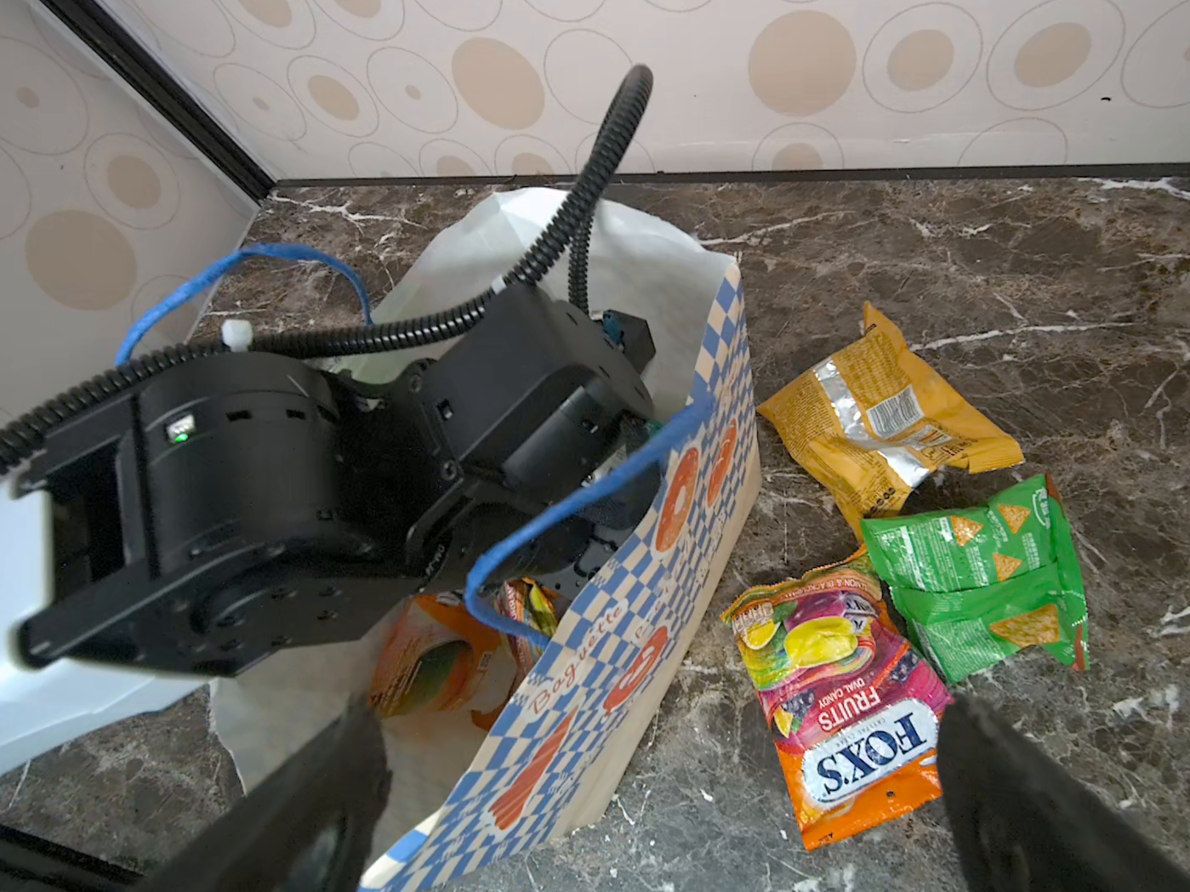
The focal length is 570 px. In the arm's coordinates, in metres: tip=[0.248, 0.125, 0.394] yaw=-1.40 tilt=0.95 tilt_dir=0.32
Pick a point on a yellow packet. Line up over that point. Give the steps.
Yellow packet: pixel (873, 421)
Where the gripper would land: (765, 721)
Gap right in the picture ≈ 0.104 m
Gap up in the picture ≈ 0.199 m
Picture right, in the arm's axes = (cos(yaw), sin(yaw)) = (cos(-1.40), sin(-1.40)) = (0.170, -0.985)
Picture up, in the arm's axes = (-sin(yaw), cos(yaw)) = (0.985, 0.170)
Move = gap right × picture right + gap up × picture up = 0.104 × (0.170, -0.985) + 0.199 × (0.985, 0.170) = (0.214, -0.069) m
New position = tip + move = (0.248, 0.125) + (0.214, -0.069) = (0.462, 0.056) m
Distance to move = √(0.214² + (-0.069)²) = 0.225 m
Lined up before the move (within 0.02 m)? 0.225 ≥ 0.02, so no
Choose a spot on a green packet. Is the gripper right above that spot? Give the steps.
Green packet: pixel (941, 552)
Where the gripper would land: (765, 721)
Gap right in the picture ≈ 0.133 m
Gap up in the picture ≈ 0.098 m
Picture right, in the arm's axes = (cos(yaw), sin(yaw)) = (cos(-1.40), sin(-1.40)) = (0.170, -0.985)
Picture up, in the arm's axes = (-sin(yaw), cos(yaw)) = (0.985, 0.170)
Move = gap right × picture right + gap up × picture up = 0.133 × (0.170, -0.985) + 0.098 × (0.985, 0.170) = (0.119, -0.114) m
New position = tip + move = (0.248, 0.125) + (0.119, -0.114) = (0.367, 0.011) m
Distance to move = √(0.119² + (-0.114)²) = 0.165 m
Lined up (within 0.02 m)? 0.165 ≥ 0.02, so no
